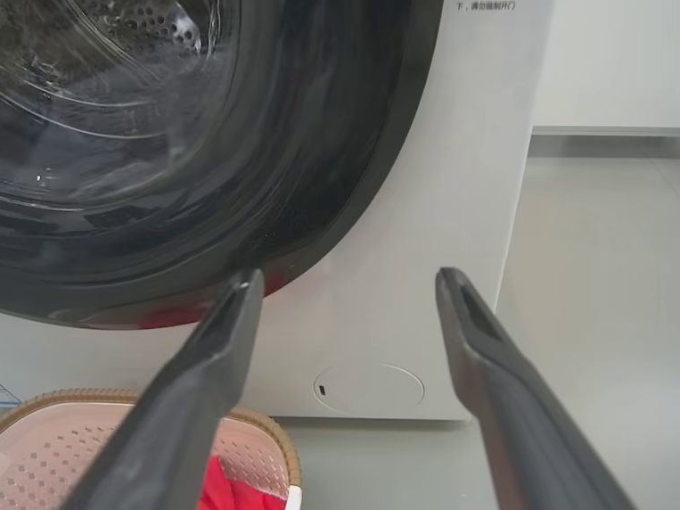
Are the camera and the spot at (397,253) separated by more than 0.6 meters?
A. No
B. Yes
A
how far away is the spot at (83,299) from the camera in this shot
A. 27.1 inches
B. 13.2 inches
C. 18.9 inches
B
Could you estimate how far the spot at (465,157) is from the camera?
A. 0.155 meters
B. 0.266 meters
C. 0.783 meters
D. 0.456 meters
B
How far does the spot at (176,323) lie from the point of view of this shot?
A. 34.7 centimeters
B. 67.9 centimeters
A
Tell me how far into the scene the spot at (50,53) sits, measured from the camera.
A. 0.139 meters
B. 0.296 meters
B
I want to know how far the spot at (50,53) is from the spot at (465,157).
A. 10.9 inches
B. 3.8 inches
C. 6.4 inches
A
